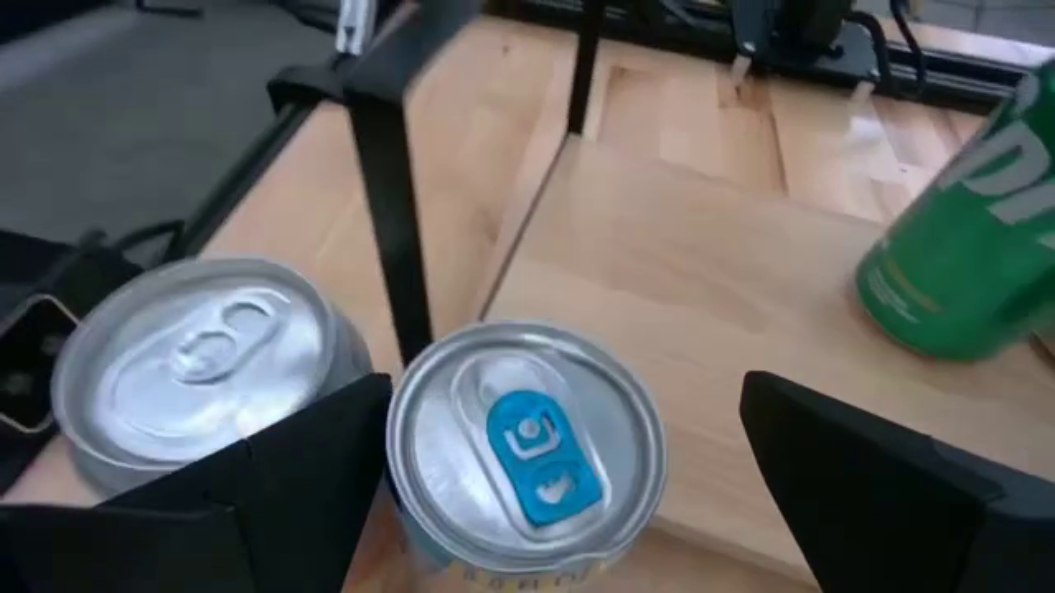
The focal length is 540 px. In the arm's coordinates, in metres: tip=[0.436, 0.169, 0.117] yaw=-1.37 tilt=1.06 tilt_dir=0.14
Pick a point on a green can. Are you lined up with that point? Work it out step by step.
Green can: at (958, 269)
Spot straight below the gripper: (575, 391)
Error right in the picture ≈ 0.159 m
Error up in the picture ≈ 0.082 m
Picture right, in the arm's axes = (cos(yaw), sin(yaw)) = (cos(-1.37), sin(-1.37)) = (0.199, -0.980)
Picture up, in the arm's axes = (-sin(yaw), cos(yaw)) = (0.980, 0.199)
Move = error right × picture right + error up × picture up = 0.159 × (0.199, -0.980) + 0.082 × (0.980, 0.199) = (0.112, -0.140) m
New position = tip + move = (0.436, 0.169) + (0.112, -0.140) = (0.548, 0.029) m
Length of the move = √(0.112² + (-0.140)²) = 0.179 m
Lined up (within 0.02 m)? 0.179 ≥ 0.02, so no
